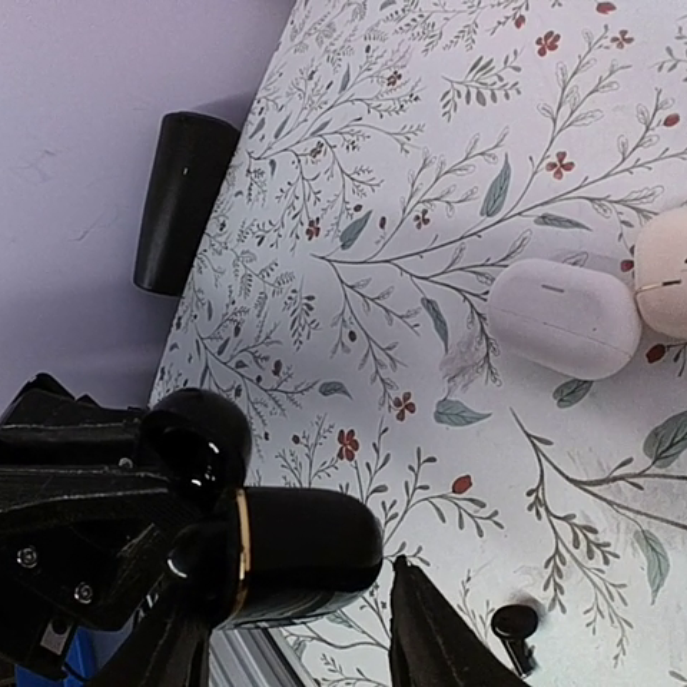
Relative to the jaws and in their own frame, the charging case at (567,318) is 10 centimetres right, 3 centimetres up and 8 centimetres forward.
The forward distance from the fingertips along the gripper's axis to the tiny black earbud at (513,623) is 3 centimetres.
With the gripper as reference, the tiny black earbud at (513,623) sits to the right.
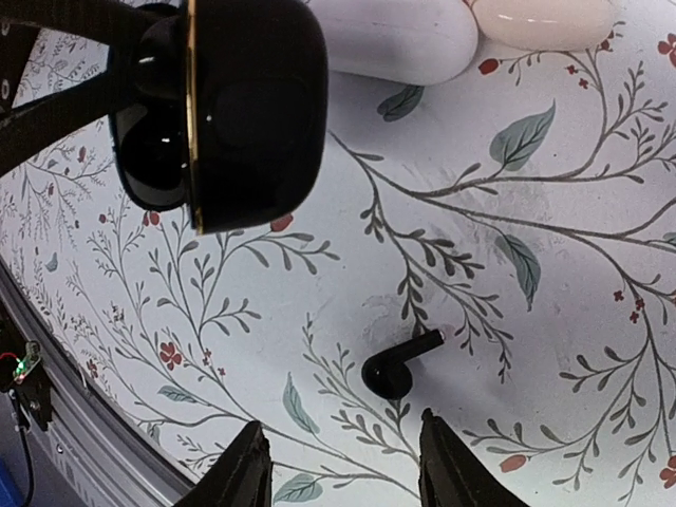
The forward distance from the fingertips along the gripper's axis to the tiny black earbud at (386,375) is 3 centimetres.
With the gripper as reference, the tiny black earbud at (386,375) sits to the right.
